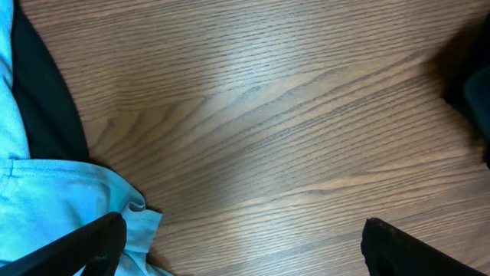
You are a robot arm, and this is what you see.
[request] What's the lateral misalignment of the blue garment @ 58,194 relative to the jaws? Give it in cm. Round it.
[reply] That's 17cm to the left.
[request] Forward gap along the gripper's pointing direction between gripper tips and the blue garment @ 58,194? Give it in cm. Round it.
[reply] About 10cm, forward only.
[request] left/right distance from the fingertips to the black garment @ 57,140
Give it in cm. Round it.
[reply] Around 17cm to the left.
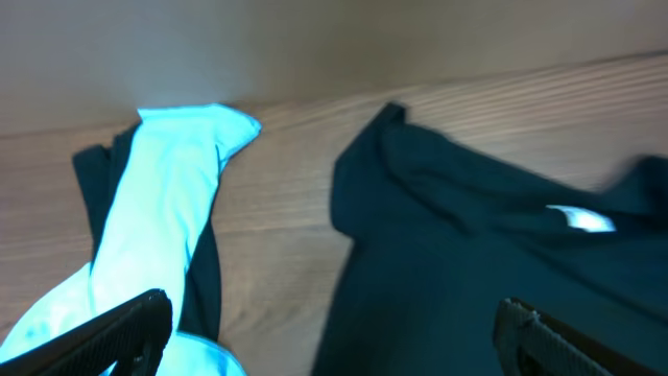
[request] What's the lateral misalignment of the cloth @ 189,139 relative to the jaws? Give it in cm. Round it.
[reply] That's 18cm to the left.
[request] Forward gap along the gripper's pointing direction between gripper tips and the black garment @ 464,244? Give it in cm. Round it.
[reply] About 23cm, forward only.
[request] left/right distance from the fingertips to the black garment @ 464,244
Give it in cm. Round it.
[reply] Around 14cm to the right.
